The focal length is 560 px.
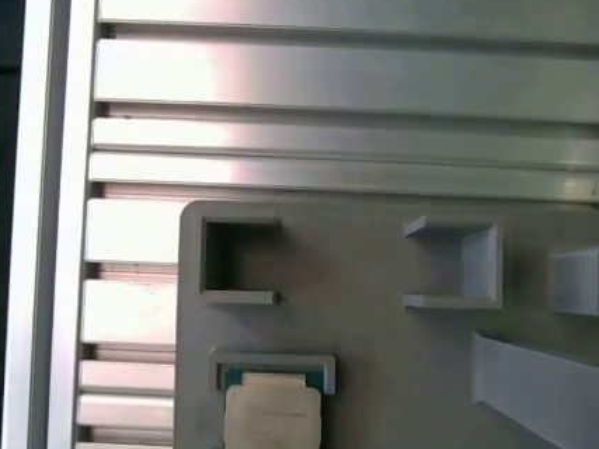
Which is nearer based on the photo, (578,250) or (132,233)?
(578,250)

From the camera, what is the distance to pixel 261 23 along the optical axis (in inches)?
11.18

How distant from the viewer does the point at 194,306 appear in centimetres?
26.3

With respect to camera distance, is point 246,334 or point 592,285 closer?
point 592,285

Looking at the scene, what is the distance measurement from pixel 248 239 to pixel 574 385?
153mm

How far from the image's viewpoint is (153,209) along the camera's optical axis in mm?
275

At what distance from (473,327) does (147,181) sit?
0.17 meters

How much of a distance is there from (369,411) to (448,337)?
5.1 cm

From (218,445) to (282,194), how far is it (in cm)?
12.4

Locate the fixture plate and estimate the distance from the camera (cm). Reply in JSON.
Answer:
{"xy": [410, 386], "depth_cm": 25.9}

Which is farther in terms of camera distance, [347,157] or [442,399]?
[347,157]

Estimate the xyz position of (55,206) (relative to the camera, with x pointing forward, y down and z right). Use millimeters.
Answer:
(276, -9, -121)

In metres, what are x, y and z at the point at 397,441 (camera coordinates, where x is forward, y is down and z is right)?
(0.257, 0.102, 0.046)

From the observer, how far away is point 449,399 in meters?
0.26

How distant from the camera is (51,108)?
0.28m

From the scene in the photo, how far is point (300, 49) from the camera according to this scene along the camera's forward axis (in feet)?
0.93

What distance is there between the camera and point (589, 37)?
0.28 metres

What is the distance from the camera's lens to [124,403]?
26.5 cm
